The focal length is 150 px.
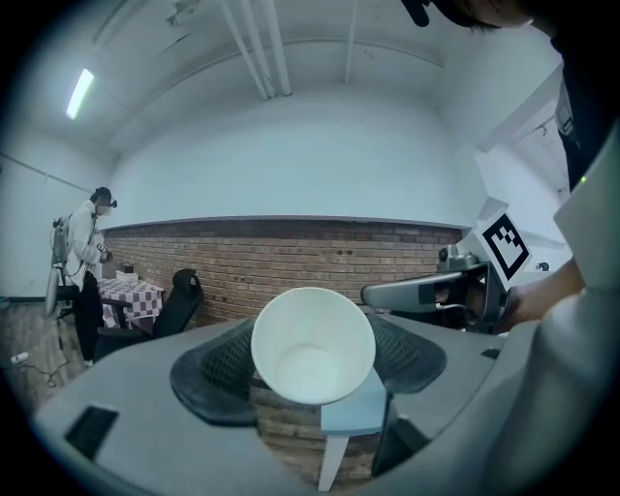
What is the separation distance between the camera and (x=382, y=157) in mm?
948

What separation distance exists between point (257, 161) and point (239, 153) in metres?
0.209

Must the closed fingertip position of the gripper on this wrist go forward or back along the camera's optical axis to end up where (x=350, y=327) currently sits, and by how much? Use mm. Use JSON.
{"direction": "back", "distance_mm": 28}

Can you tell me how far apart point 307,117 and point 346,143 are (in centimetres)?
45.0

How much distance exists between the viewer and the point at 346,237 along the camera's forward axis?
3.388ft

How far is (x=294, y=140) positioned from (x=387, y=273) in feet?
4.060

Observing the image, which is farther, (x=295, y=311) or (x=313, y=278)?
(x=313, y=278)

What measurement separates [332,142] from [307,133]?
228 millimetres

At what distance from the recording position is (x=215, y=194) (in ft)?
3.270

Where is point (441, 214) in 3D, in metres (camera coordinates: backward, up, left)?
(-0.874, 0.234, -0.967)

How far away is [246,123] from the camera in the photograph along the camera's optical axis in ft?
3.498

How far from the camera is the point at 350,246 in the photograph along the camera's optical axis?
1023 millimetres

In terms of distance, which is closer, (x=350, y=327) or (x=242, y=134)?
(x=350, y=327)

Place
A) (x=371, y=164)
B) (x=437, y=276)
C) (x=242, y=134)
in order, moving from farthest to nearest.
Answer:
(x=242, y=134)
(x=371, y=164)
(x=437, y=276)

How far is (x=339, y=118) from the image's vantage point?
3.316 ft

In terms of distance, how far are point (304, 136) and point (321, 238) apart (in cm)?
83.6

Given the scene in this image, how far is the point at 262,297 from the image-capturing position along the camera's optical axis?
101.6cm

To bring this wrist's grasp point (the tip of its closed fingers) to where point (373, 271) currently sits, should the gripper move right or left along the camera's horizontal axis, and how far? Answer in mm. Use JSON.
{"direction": "right", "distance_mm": 431}

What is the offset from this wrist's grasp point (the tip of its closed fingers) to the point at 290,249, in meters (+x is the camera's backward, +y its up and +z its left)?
(-0.937, 0.027, 0.166)

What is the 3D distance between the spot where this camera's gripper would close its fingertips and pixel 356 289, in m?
0.960

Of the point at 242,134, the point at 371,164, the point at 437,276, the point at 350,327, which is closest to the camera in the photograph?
the point at 350,327

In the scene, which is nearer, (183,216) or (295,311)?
(295,311)

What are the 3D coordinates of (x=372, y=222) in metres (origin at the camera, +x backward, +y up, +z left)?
(-1.034, 0.175, -0.449)

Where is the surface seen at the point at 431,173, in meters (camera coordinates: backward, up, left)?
(-0.911, 0.579, -0.959)

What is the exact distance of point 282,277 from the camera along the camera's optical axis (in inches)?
40.37

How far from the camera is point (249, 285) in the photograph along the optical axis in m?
1.033

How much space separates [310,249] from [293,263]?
0.162 m
